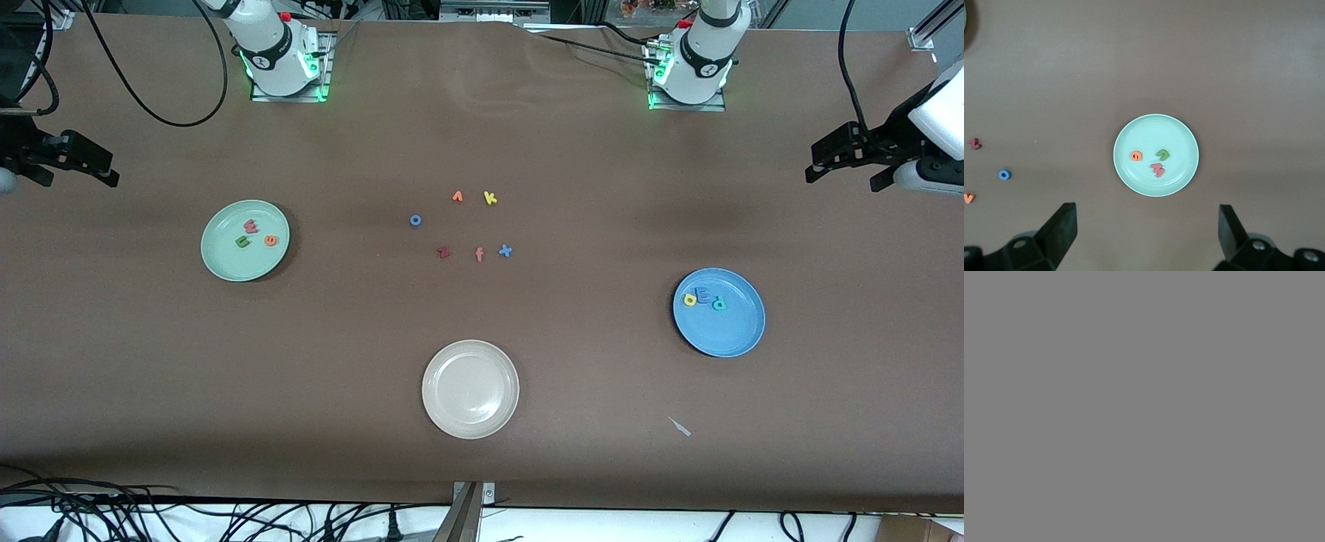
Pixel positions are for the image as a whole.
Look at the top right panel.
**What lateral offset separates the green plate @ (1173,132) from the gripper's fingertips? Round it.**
right 3 centimeters

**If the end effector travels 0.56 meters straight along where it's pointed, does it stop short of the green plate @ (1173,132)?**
no

